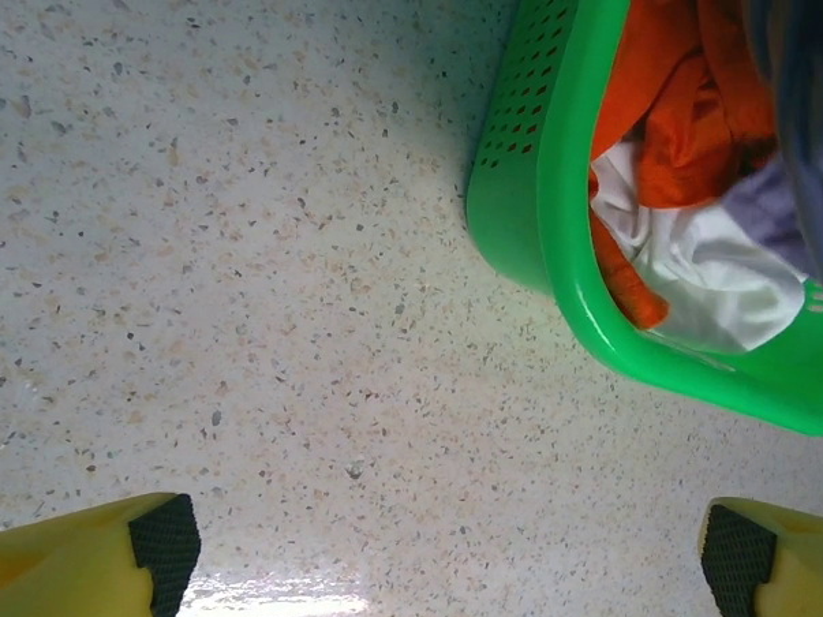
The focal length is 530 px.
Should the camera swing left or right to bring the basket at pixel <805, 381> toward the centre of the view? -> Right
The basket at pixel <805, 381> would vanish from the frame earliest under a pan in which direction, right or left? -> Left
